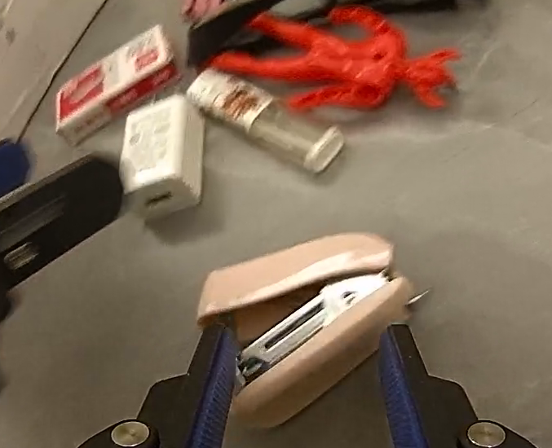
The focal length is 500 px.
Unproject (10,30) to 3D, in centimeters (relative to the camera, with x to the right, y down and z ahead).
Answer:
(-16.3, -11.6, 26.0)

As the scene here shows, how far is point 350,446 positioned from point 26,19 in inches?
11.64

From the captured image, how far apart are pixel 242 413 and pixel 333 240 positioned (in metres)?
0.053

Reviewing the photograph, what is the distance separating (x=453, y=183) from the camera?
0.159 meters

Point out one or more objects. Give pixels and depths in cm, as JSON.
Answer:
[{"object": "pink stapler", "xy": [308, 321], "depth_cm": 13.0}]

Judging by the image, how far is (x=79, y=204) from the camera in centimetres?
12.0

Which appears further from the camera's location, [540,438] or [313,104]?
[313,104]

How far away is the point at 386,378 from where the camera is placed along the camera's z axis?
0.107 m

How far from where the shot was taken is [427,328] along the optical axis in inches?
5.51

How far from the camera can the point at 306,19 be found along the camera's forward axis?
209 mm

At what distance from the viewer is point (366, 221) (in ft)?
0.542

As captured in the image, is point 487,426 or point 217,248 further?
point 217,248

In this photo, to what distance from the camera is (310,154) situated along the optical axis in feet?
0.579

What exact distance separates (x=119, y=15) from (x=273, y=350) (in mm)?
276

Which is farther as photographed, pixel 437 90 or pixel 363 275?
pixel 437 90

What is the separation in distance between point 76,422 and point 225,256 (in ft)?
0.282

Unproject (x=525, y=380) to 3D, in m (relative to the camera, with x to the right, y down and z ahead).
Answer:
(0.068, 0.044, 0.122)

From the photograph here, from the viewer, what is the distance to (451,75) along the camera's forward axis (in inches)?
7.16
